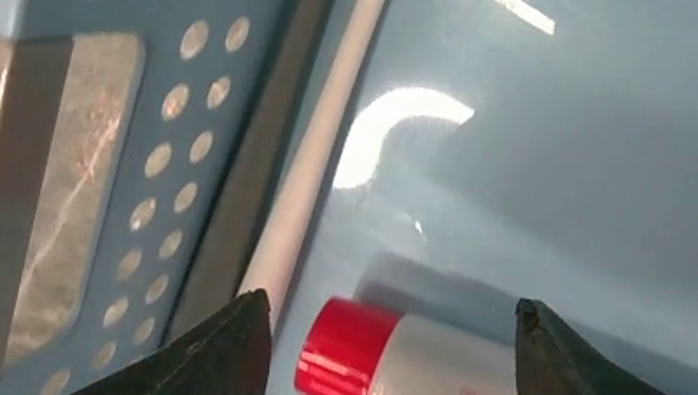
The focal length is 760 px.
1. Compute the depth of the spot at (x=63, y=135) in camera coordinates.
It's roughly 23.3 cm from the lens.
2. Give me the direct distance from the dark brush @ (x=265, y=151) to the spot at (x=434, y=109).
My estimate is 4.6 cm.
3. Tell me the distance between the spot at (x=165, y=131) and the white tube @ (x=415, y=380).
They're about 7.9 cm apart.
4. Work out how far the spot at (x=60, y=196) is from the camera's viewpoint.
Depth: 24.1 cm.
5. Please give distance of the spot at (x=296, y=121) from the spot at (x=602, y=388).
I get 12.4 cm.
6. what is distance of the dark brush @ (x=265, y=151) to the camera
19.8 cm from the camera.
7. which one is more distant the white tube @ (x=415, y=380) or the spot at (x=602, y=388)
The white tube @ (x=415, y=380) is the farther one.
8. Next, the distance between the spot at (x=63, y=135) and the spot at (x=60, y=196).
The distance is about 2.0 cm.
